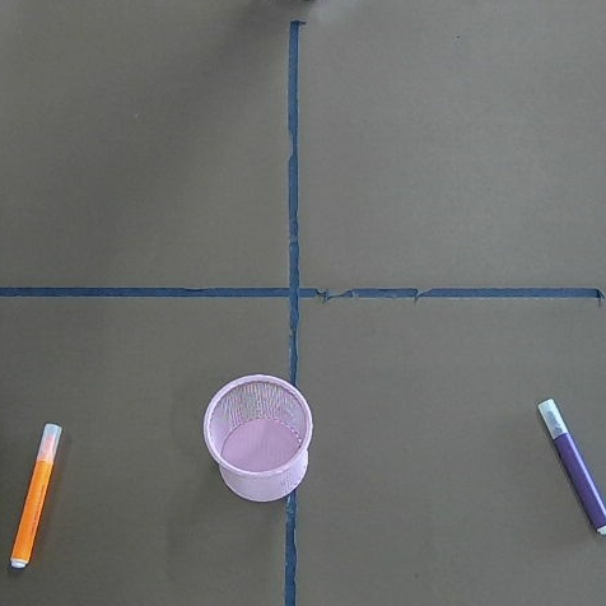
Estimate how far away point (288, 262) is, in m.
0.910
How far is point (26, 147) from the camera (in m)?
0.954
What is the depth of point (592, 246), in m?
0.924
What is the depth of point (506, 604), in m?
0.791
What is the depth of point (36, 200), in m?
0.934
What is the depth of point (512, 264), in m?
0.910
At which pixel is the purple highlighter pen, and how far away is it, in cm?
(574, 466), 82.6 cm
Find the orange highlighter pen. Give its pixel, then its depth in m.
(29, 520), 0.803 m
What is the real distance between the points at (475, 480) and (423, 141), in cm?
38.2
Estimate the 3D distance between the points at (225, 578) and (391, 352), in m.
0.273
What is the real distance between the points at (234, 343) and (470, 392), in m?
0.235
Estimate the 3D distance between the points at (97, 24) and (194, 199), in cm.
26.4
